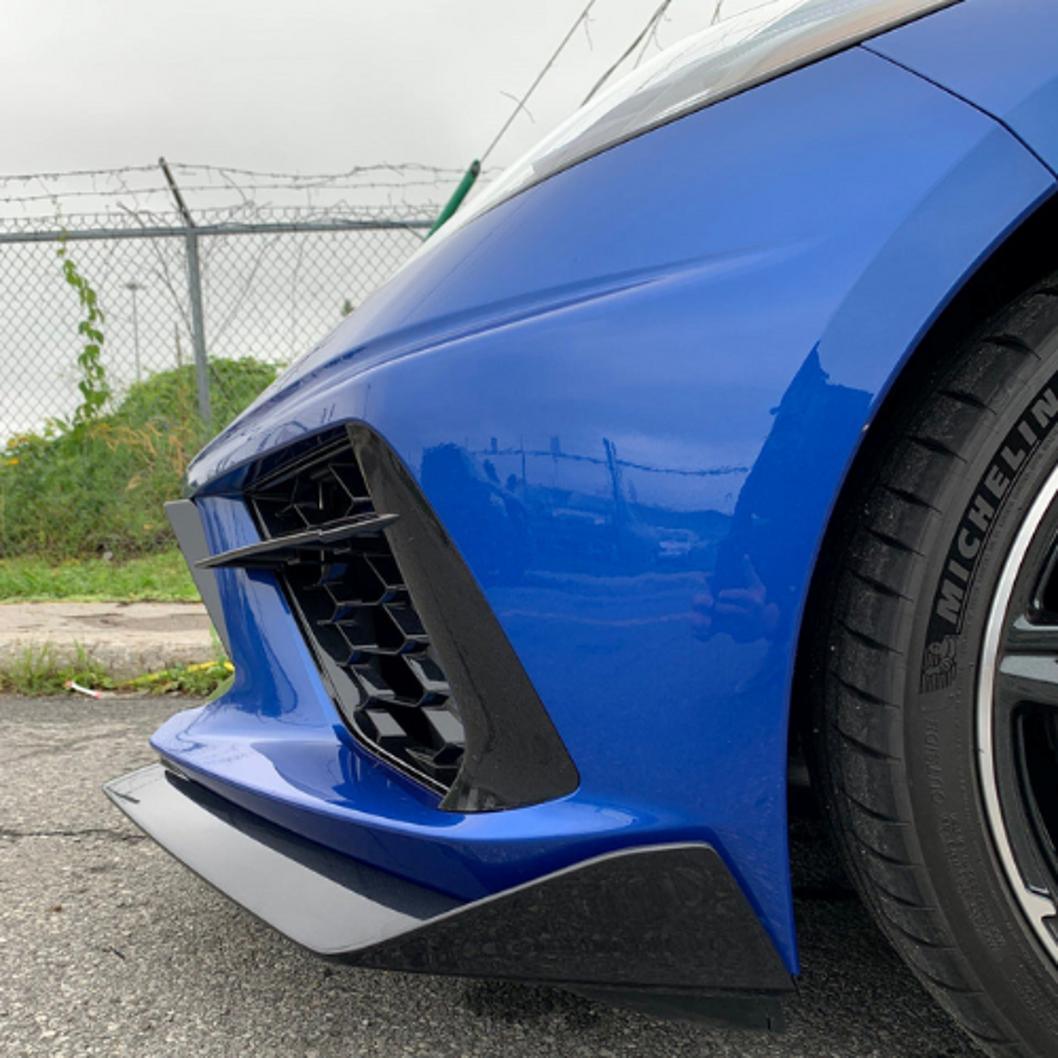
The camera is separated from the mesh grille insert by 1.48 m.
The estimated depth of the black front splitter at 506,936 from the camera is 1.25 m.
